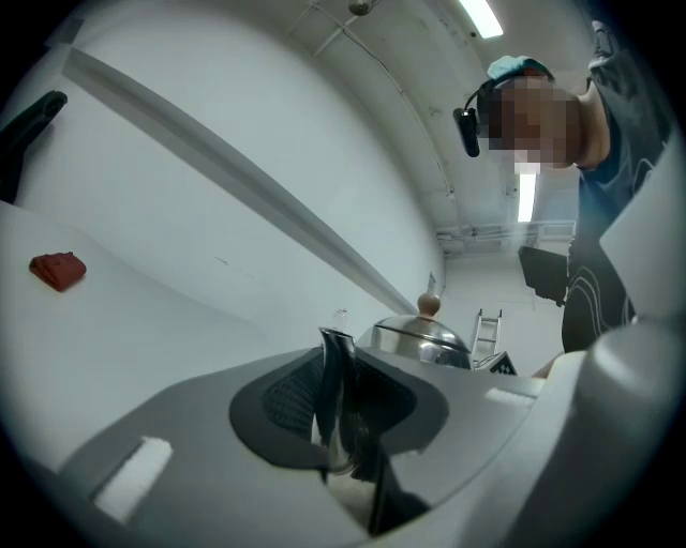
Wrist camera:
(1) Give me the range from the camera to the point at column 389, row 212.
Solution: In this image, the depth of the point at column 389, row 212 is roughly 5.0 ft.
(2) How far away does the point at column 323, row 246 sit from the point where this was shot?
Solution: The distance from the camera to the point at column 323, row 246 is 3.8 ft.
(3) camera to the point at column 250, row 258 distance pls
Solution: The point at column 250, row 258 is at a depth of 2.7 ft.
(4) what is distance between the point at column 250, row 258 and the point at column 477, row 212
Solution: distance from the point at column 250, row 258 to the point at column 477, row 212 is roughly 10.4 ft
